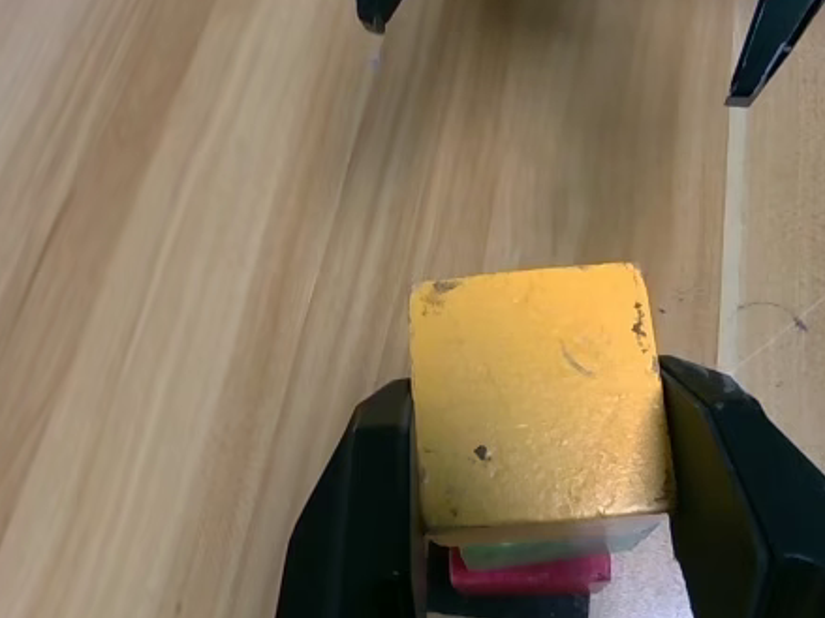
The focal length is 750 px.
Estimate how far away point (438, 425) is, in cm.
11.8
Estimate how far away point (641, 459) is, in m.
0.114
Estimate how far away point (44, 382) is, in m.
0.253
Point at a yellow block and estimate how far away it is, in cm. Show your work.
Pixel: (536, 397)
Endpoints: (529, 269), (548, 523)
Apparent size = sqrt((548 - 529)^2 + (523 - 269)^2) = 255 px
Real size ≈ 4.1 cm
Depth = focal length * real size / apparent size = 750 * 4.1 / 255 = 12.1 cm
